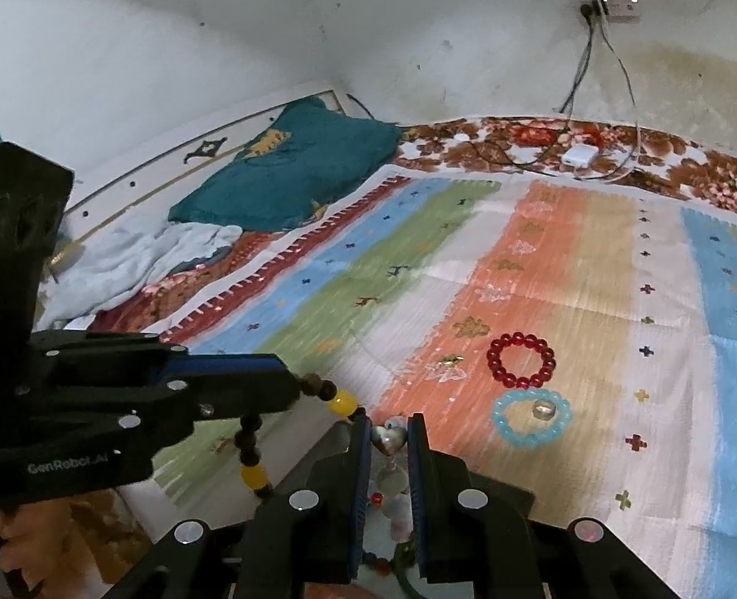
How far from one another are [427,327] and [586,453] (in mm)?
220

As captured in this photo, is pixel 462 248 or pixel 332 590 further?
pixel 462 248

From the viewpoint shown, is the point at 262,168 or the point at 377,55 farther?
the point at 377,55

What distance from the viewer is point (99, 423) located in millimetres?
80

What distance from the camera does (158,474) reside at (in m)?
0.295

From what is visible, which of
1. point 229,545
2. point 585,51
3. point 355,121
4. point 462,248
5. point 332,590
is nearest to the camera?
point 229,545

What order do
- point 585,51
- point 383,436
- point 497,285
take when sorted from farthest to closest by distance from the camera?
point 585,51 > point 497,285 > point 383,436

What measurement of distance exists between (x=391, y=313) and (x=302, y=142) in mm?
727

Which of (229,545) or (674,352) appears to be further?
(674,352)

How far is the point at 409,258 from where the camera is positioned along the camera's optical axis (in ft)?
1.800

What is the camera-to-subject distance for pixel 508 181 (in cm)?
73.3

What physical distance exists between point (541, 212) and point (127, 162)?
965mm

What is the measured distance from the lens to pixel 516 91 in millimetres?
930

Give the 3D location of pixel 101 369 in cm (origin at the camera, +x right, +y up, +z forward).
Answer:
(-11.5, -2.6, 12.7)

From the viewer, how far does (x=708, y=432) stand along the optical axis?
0.202m

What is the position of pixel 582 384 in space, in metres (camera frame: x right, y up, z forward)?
(0.194, -0.074, 0.293)

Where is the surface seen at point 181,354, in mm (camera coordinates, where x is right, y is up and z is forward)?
(-81, -22, 145)

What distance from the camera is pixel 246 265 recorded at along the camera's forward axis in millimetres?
663

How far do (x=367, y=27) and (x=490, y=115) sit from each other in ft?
1.781

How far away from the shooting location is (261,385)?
131 millimetres

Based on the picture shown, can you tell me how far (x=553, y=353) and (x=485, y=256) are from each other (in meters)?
0.211

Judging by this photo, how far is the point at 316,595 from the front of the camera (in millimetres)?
190

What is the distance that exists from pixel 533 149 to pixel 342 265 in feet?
2.104
